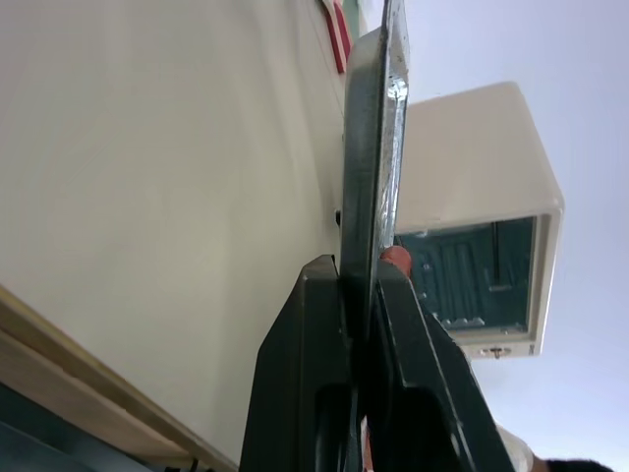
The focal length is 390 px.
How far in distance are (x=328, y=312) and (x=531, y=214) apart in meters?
0.285

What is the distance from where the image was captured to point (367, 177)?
65mm

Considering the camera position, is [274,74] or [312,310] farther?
[274,74]

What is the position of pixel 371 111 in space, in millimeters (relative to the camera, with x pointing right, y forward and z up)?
(10, 65, 21)

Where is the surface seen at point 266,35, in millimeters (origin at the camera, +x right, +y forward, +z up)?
(-30, 248, 130)

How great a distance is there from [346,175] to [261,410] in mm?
40

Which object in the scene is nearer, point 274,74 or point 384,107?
point 384,107

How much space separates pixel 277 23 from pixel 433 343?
0.269 m

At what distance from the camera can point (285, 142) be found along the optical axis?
24.7 centimetres

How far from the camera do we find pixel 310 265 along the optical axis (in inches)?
3.23

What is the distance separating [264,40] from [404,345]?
23.8cm

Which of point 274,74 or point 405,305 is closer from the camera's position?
point 405,305

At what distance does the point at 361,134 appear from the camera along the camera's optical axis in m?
0.066

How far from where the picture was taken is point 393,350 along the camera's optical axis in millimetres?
60

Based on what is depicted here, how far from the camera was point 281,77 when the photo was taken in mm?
259

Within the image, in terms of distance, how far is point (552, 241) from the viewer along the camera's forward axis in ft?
1.021

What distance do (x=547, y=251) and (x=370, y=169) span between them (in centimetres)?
31.8

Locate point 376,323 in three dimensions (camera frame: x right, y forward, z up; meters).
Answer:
(0.011, 0.066, -0.015)

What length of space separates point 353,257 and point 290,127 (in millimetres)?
206

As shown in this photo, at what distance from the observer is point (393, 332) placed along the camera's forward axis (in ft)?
0.204

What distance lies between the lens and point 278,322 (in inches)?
2.67
